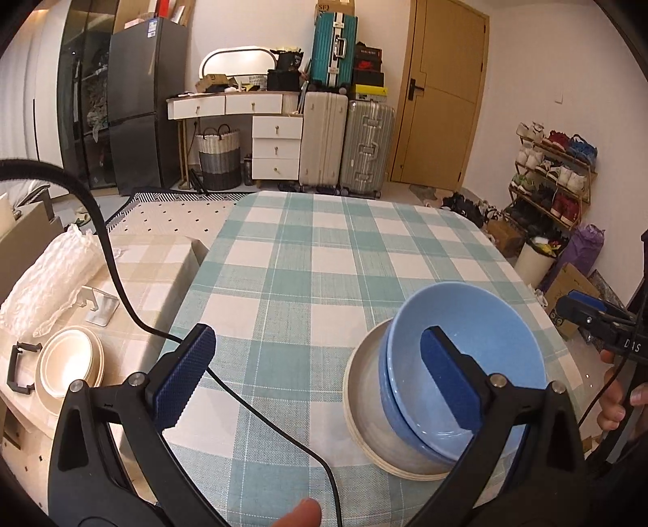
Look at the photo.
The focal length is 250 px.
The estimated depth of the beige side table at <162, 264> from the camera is 691 millimeters.
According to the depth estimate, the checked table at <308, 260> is 599 millimeters from the camera.
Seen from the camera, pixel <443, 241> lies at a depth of 749 millimeters.
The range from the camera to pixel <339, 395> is 315 millimeters.
